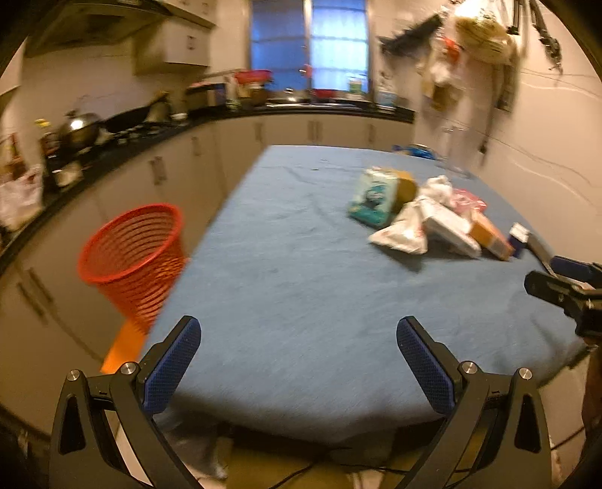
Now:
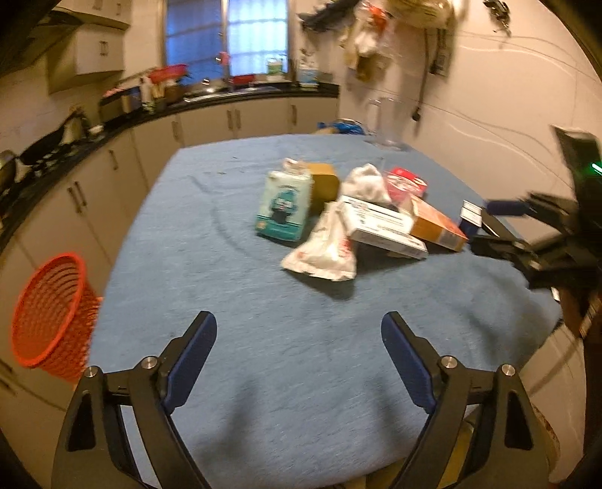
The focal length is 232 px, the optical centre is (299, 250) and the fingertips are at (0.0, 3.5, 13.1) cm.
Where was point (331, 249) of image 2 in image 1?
[409, 230]
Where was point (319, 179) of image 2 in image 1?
[402, 182]
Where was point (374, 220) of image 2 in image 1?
[443, 216]
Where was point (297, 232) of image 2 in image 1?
[383, 218]
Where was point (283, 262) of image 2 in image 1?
[370, 237]
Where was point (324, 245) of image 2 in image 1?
[403, 228]
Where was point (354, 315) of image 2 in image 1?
[422, 282]
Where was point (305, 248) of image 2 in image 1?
[389, 229]
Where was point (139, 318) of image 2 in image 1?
[240, 256]
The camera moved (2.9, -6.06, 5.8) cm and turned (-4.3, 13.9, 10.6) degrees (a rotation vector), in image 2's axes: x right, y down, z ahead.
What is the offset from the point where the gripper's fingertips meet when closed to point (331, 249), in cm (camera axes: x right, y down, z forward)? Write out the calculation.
Same point in image 1: (409, 230)
Lens distortion: too large to triangulate
Depth ≈ 21.6 cm
Right of the camera = (x − centre x) × depth / focal length = (331 − 299) × 21.6 / 232 = 3.0 cm
Down from the camera = (y − centre y) × depth / focal length = (249 − 250) × 21.6 / 232 = -0.1 cm
Offset = (right, down, depth) − fingertips = (3.0, -0.1, 21.6) − (0.0, 3.5, 13.1) = (3.0, -3.6, 8.5) cm
Between the fingers? no
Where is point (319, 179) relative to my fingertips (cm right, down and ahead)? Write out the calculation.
Same point in image 1: (402, 182)
Lens distortion: too large to triangulate
Depth ≈ 28.4 cm
Right of the camera ≈ 2.6 cm
Down from the camera ≈ -9.0 cm
Offset = (right, down, depth) − fingertips = (2.6, -9.0, 28.4) − (0.0, 3.5, 13.1) = (2.6, -12.5, 15.3) cm
Between the fingers? no
